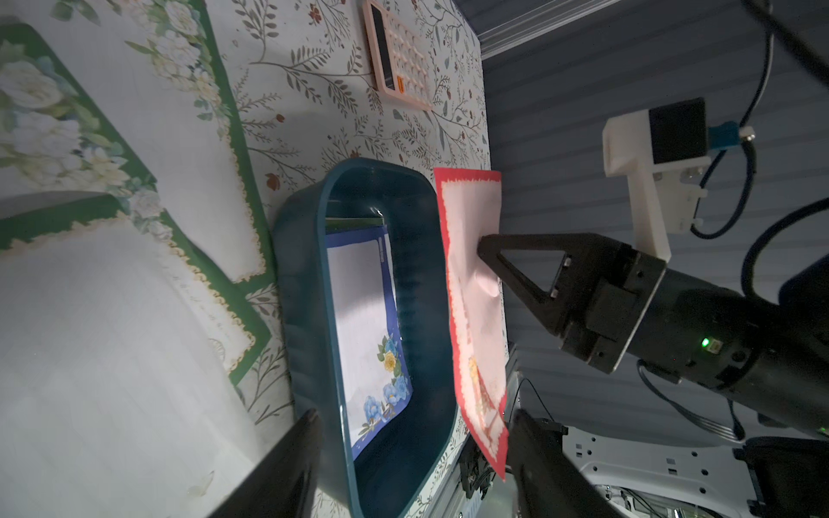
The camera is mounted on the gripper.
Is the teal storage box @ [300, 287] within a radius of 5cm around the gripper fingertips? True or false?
False

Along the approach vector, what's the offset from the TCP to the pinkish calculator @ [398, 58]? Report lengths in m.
The pinkish calculator @ [398, 58]: 0.33m.

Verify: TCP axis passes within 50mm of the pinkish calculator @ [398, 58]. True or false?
False

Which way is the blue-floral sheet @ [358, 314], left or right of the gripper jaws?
That's left.

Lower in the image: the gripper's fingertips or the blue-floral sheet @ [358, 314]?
The gripper's fingertips are lower in the image.

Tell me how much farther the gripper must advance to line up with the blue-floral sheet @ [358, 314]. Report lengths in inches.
6in in the pointing direction.

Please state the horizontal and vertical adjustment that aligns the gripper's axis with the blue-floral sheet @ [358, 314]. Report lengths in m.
Aligning the claw with the blue-floral sheet @ [358, 314] in the gripper's own frame takes 0.05m left and 0.07m down.

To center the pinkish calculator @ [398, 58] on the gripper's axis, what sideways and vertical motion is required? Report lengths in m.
It's 0.02m left and 0.13m up in the gripper's frame.

